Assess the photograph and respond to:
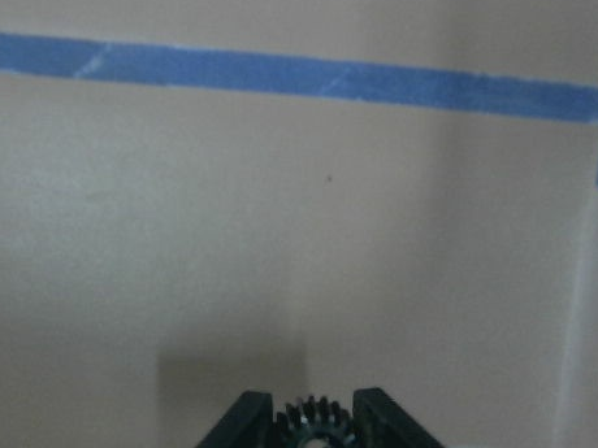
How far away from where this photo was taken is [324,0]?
0.154 metres

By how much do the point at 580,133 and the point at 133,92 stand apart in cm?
11.9

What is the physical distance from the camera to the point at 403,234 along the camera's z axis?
164 mm

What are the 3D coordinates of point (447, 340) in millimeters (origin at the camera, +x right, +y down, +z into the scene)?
(41, 32, 169)

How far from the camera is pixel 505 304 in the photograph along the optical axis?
169 mm

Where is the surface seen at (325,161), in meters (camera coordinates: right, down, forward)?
(0.007, -0.017, 0.159)

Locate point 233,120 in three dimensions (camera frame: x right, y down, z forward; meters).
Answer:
(-0.017, -0.027, 0.156)

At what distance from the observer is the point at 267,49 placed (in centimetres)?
15.4

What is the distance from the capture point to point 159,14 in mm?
150

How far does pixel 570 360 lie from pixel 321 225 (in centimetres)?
7.9

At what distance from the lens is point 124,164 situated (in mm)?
155

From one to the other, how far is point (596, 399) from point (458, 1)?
0.116 meters

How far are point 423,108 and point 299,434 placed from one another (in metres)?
0.087

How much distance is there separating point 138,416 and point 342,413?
0.196ft

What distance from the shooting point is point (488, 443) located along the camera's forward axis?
174mm

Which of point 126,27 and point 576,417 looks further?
point 576,417

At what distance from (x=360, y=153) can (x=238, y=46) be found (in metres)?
0.042

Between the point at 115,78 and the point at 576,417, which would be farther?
the point at 576,417

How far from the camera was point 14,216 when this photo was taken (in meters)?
0.154

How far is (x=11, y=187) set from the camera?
0.153m
